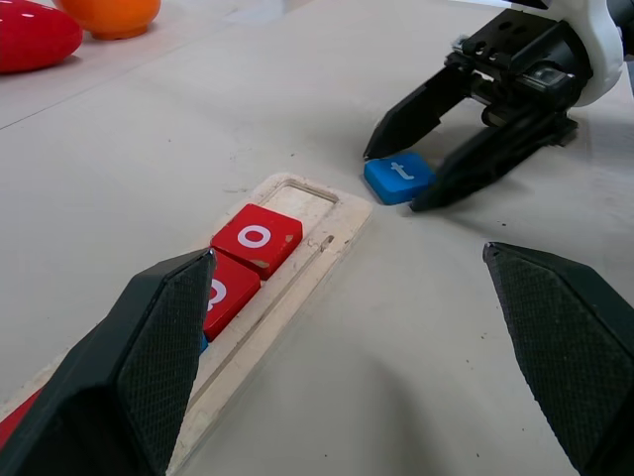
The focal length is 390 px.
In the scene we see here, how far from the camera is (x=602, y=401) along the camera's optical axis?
0.204ft

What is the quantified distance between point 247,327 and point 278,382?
24 mm

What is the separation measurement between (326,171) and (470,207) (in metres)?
0.082

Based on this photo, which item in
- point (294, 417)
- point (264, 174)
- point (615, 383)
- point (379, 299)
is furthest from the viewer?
point (264, 174)

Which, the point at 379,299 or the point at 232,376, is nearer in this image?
the point at 232,376

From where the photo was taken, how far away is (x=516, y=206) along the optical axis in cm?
20.8

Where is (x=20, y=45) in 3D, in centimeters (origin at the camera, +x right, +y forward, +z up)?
(-23.1, 29.8, 15.2)

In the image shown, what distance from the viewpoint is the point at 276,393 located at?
133 mm

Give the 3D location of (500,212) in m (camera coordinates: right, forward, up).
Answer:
(0.095, 0.204, 0.015)

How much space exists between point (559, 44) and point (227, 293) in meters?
0.183

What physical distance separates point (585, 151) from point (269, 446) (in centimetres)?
25.9

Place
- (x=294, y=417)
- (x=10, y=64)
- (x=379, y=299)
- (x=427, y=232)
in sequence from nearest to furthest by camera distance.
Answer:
1. (x=294, y=417)
2. (x=379, y=299)
3. (x=427, y=232)
4. (x=10, y=64)

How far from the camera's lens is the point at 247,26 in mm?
435

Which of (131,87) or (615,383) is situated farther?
(131,87)

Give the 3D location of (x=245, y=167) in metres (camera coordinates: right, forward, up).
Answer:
(-0.043, 0.231, 0.044)

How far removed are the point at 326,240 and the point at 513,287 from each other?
104 millimetres

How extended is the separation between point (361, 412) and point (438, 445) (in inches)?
1.00

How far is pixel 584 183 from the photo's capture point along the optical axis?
224 millimetres

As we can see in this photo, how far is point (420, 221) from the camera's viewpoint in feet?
0.650

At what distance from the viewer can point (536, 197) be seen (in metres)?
0.214

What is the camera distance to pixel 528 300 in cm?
8.3

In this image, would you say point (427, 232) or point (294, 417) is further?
point (427, 232)

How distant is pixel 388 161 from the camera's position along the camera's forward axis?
220 millimetres
